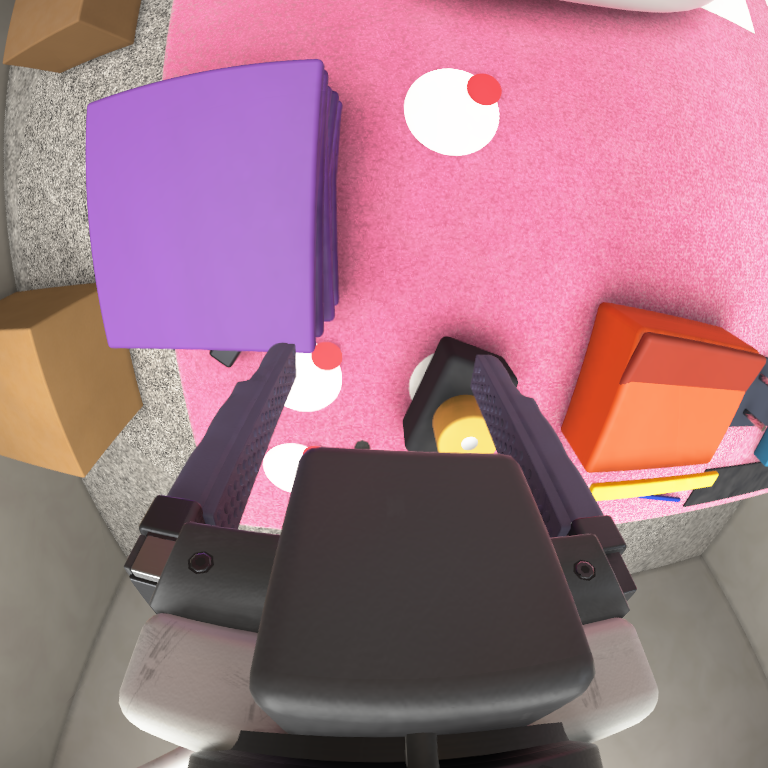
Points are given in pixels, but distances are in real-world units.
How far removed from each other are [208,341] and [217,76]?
0.185 metres

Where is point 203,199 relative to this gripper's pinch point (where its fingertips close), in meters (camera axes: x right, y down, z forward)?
(-0.117, -0.110, 0.034)

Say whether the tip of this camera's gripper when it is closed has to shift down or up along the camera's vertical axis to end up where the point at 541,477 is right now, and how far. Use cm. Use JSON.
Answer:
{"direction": "down", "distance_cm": 3.4}

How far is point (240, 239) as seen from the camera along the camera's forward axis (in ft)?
0.713

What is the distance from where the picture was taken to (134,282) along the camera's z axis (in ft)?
0.742

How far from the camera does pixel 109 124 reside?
167 millimetres

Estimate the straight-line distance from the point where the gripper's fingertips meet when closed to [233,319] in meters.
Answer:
0.134

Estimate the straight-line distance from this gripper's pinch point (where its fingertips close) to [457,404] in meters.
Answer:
0.189

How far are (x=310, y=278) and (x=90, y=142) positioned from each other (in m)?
0.204

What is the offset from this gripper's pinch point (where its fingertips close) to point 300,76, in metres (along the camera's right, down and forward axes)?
(-0.050, -0.175, -0.001)

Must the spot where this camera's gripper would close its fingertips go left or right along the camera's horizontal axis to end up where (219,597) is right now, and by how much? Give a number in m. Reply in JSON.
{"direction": "left", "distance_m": 0.026}

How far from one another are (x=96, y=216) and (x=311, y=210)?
0.167m

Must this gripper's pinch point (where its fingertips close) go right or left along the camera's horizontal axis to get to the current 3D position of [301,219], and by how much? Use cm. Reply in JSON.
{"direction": "left", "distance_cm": 5.2}

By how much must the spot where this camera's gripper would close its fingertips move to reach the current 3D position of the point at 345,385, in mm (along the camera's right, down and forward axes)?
(-44, 10, 251)

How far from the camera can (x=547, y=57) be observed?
0.799 feet

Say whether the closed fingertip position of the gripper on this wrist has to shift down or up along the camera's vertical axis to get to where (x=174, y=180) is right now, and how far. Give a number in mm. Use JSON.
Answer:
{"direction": "up", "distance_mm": 125}

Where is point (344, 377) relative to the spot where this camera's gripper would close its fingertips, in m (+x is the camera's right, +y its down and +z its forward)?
(-0.044, 0.001, 0.246)

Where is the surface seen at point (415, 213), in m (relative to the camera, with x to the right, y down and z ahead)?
(0.030, -0.161, 0.330)

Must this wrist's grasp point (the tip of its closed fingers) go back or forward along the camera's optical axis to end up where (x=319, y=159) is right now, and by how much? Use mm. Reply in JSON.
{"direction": "forward", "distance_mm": 41}

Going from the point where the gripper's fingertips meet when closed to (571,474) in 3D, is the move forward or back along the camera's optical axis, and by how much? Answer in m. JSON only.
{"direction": "back", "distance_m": 0.074}
